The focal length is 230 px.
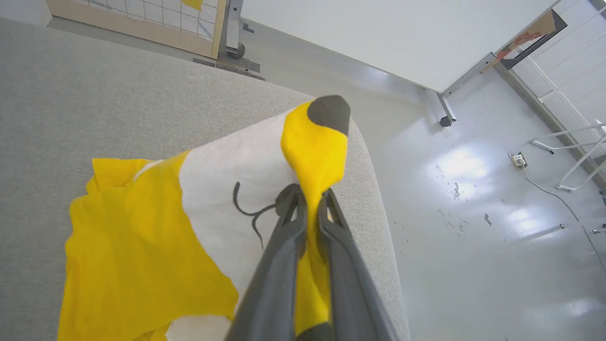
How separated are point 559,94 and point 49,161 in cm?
318.7

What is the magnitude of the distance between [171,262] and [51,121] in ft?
0.644

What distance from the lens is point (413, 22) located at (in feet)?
3.047

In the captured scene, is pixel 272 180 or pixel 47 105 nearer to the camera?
pixel 272 180

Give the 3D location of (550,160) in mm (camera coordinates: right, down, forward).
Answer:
(1848, -69, 1682)

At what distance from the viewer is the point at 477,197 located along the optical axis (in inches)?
43.93

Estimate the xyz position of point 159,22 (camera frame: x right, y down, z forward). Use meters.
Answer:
(-0.432, -0.443, 0.687)

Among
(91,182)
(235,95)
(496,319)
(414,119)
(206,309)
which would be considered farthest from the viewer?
(414,119)

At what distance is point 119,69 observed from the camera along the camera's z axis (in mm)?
269

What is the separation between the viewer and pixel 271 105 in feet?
1.148

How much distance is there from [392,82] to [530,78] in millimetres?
1931

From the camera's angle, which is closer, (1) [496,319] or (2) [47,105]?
(2) [47,105]

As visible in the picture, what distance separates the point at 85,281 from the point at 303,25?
1.005m

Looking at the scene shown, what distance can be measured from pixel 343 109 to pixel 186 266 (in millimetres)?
130

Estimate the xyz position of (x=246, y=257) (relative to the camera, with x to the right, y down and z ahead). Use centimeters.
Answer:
(-3.3, 5.1, 13.5)

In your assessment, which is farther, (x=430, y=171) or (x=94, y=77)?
(x=430, y=171)

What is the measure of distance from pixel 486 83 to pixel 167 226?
2.434 metres

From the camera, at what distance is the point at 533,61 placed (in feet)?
6.851

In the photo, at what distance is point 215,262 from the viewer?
0.458ft

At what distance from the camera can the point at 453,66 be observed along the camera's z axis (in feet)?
3.698

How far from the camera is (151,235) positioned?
0.462 feet

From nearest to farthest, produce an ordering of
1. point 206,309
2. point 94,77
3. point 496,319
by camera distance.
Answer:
point 206,309 → point 94,77 → point 496,319

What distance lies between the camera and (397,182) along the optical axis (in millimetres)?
947
